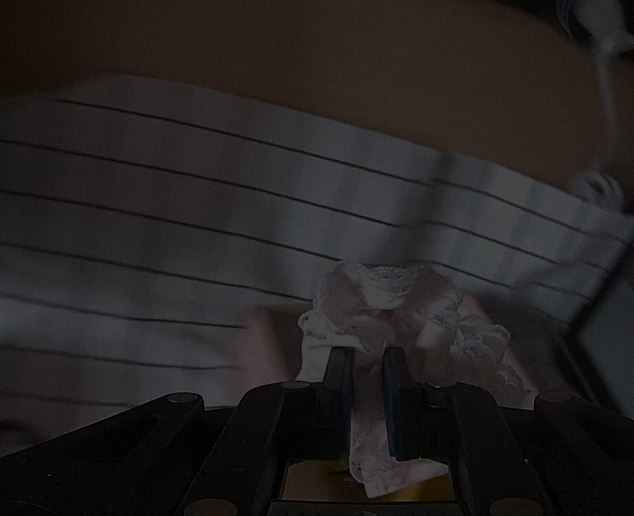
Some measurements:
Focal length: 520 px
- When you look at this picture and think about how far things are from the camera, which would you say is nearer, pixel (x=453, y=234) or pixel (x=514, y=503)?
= pixel (x=514, y=503)
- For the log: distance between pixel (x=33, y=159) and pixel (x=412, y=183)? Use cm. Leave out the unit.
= 28.8
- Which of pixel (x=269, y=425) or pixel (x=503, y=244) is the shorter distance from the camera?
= pixel (x=269, y=425)
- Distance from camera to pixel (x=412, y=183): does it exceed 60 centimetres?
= No.
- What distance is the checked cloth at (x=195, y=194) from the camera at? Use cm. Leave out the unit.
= 37.2
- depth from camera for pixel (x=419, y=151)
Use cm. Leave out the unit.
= 38.1
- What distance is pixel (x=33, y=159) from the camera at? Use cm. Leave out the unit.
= 33.8
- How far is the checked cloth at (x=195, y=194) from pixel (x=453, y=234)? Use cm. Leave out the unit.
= 21.6
